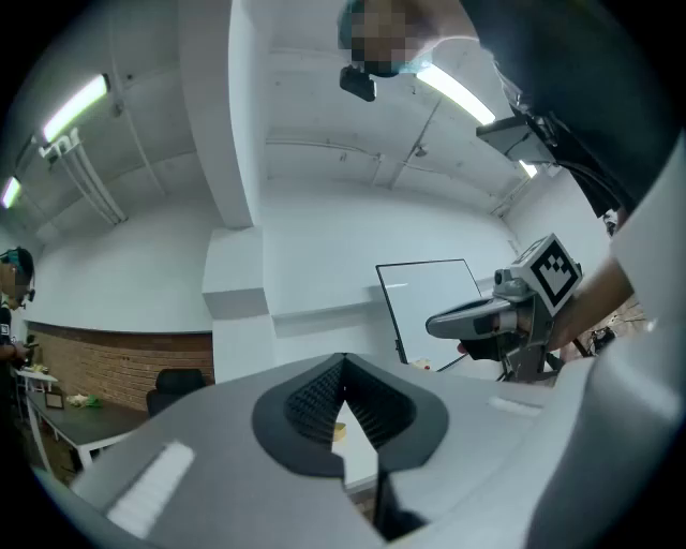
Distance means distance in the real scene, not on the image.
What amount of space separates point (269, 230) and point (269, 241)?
0.410 ft

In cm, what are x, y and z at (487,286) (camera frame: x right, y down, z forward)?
(200.5, 18.4, 178.4)

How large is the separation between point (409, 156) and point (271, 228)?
5.530 ft

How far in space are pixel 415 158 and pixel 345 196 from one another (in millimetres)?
947

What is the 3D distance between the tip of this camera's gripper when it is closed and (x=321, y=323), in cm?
122.3

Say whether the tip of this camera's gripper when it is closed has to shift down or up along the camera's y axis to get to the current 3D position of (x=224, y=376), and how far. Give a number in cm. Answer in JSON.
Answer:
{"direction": "down", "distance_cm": 61.6}

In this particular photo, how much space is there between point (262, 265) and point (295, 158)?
1.231 m

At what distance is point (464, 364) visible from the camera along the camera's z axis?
53.29 inches

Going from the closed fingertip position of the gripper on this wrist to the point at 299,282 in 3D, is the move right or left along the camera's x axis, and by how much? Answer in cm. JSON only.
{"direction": "left", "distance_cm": 32.6}

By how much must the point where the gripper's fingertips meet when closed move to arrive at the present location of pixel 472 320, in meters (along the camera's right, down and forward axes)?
(0.163, 0.008, 0.064)

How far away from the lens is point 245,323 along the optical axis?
0.980 m

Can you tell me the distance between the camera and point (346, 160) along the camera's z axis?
154.3cm

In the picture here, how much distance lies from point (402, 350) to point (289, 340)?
2.703ft

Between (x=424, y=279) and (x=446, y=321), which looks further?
(x=424, y=279)

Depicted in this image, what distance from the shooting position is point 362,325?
1.335 m

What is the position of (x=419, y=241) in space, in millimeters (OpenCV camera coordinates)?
(845, -343, 1635)

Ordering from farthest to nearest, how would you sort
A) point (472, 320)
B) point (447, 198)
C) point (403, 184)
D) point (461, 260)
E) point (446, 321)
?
point (447, 198) > point (403, 184) > point (461, 260) > point (446, 321) > point (472, 320)

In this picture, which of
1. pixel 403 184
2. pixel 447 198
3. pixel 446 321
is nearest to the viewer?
pixel 446 321

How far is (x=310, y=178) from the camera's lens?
168.6 centimetres

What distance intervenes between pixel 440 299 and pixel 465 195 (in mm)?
2084

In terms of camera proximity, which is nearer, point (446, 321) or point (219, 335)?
point (446, 321)

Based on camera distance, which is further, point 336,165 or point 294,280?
point 336,165

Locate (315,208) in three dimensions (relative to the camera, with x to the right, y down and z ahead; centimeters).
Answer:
(-25.3, -64.0, 151.9)

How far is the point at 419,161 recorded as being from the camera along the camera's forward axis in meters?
1.572

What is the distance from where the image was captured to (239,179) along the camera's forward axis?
80.6cm

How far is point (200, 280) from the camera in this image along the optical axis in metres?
1.059

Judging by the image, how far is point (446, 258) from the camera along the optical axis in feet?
5.363
